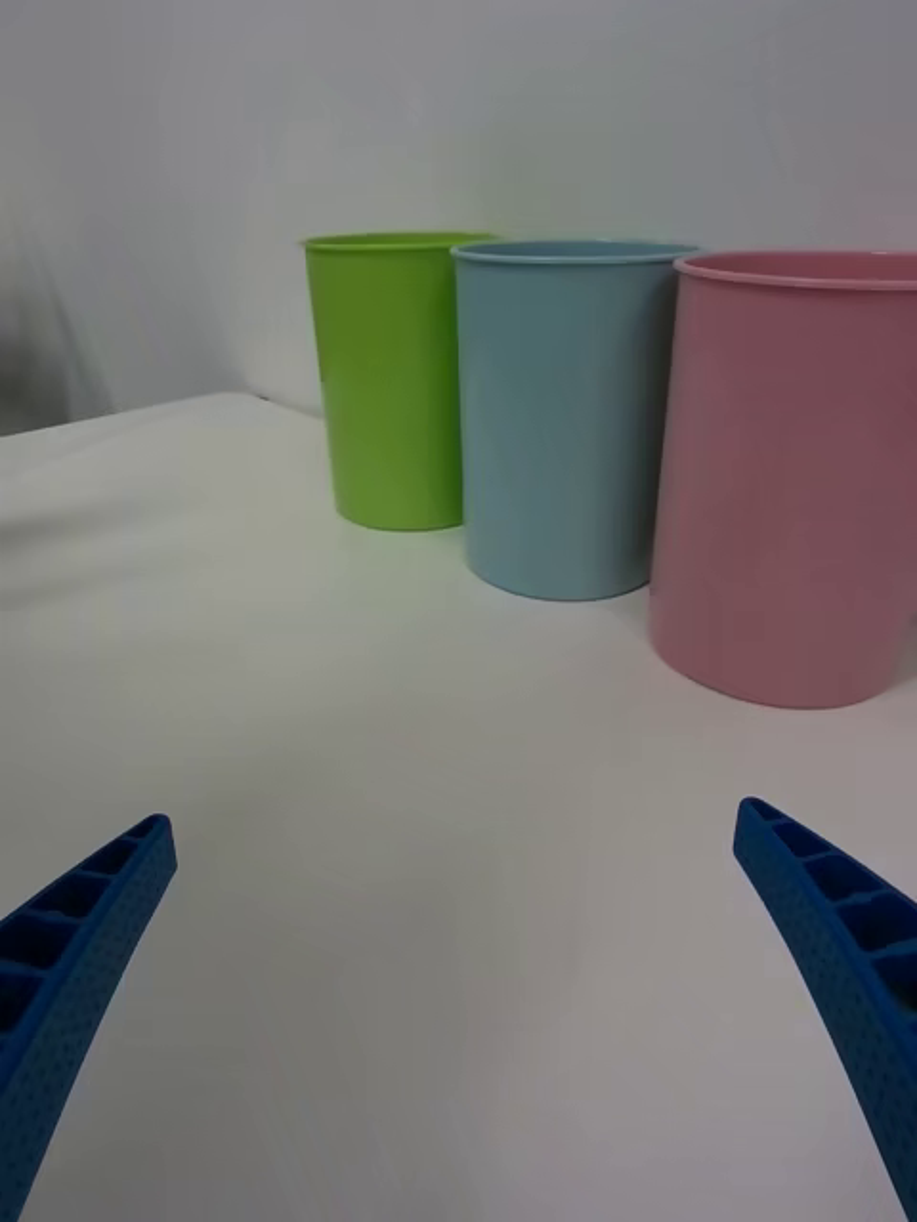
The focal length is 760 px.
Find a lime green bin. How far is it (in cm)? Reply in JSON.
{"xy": [394, 384], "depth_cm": 57.4}
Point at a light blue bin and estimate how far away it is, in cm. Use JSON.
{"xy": [568, 430], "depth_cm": 46.8}
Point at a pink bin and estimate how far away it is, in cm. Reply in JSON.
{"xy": [788, 497], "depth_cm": 36.4}
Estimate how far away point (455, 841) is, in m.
0.340
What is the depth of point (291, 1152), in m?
0.230
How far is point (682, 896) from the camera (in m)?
0.310
